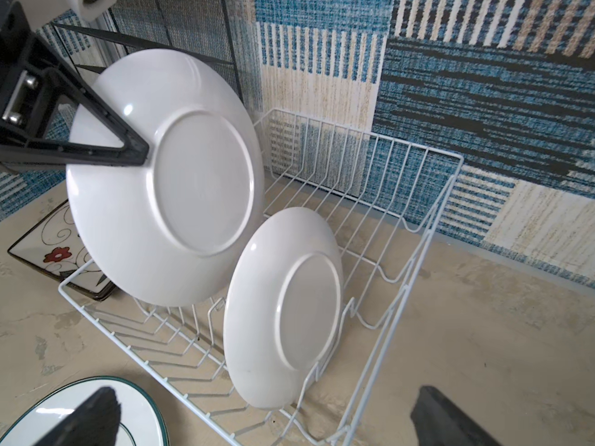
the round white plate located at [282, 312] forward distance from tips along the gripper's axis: 15.2 cm
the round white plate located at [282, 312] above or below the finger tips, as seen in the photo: above
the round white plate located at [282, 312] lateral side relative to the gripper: right
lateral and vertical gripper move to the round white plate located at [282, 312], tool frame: right: 1.6 cm, down: 9.3 cm
